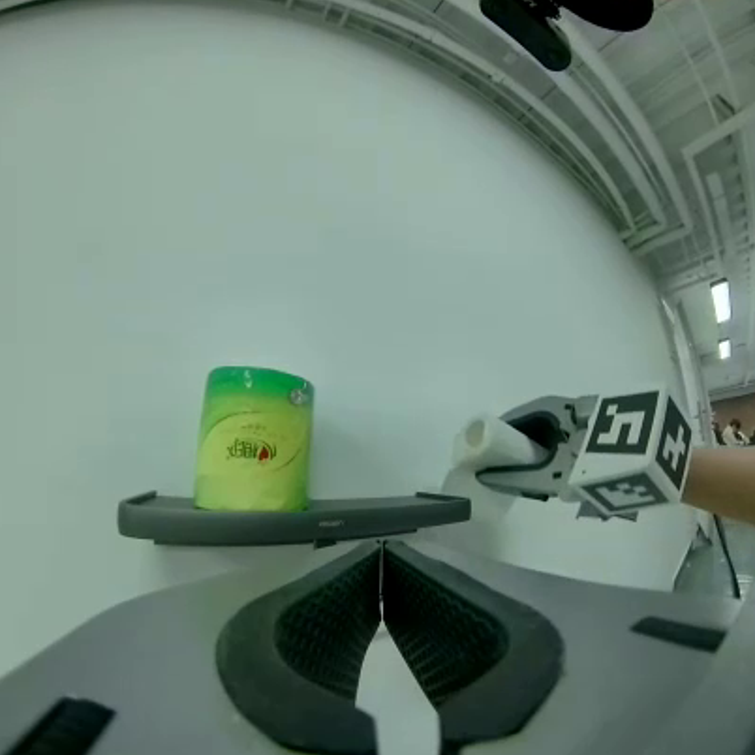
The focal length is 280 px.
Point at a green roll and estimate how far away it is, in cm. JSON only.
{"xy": [254, 434], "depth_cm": 18.5}
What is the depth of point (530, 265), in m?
0.580
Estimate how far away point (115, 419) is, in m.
0.207
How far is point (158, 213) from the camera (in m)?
0.248
